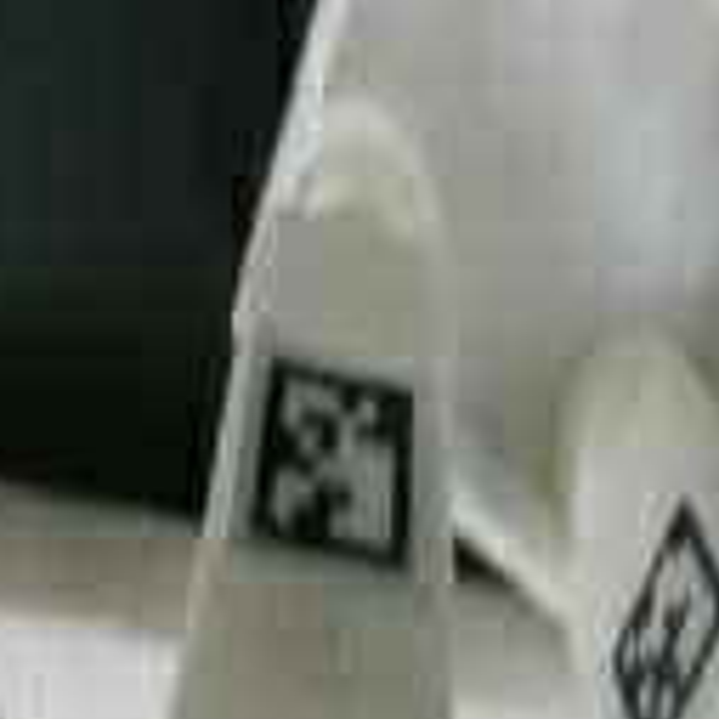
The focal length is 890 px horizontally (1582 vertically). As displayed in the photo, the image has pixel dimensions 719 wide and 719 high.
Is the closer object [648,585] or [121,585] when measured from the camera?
[648,585]

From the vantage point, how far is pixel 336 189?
0.503 feet

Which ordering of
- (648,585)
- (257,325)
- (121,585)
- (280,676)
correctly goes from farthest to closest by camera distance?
(121,585)
(648,585)
(257,325)
(280,676)

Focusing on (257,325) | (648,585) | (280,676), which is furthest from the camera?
(648,585)

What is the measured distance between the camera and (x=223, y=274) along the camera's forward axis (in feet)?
0.62

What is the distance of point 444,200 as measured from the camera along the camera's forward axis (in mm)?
186

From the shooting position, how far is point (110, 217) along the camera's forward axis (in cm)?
18.7

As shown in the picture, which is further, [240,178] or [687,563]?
[240,178]

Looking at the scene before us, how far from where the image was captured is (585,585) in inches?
6.40

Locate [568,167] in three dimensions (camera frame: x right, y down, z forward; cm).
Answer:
(4.3, -2.2, 18.5)

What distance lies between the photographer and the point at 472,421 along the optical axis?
19.4 cm

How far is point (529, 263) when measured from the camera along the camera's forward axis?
188 mm

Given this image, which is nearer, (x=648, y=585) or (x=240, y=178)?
(x=648, y=585)

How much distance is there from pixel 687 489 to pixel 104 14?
120 millimetres

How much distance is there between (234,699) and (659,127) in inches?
4.95

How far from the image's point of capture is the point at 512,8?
0.18 m

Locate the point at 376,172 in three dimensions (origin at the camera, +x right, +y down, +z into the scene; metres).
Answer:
(0.003, -0.018, 0.155)

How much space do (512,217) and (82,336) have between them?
0.09 metres

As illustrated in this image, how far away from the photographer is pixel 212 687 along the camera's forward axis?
94 millimetres

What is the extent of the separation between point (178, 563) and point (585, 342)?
90 millimetres

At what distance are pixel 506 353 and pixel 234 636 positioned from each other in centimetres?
10.5

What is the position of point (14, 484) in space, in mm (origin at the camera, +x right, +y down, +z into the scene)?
(-77, 16, 196)
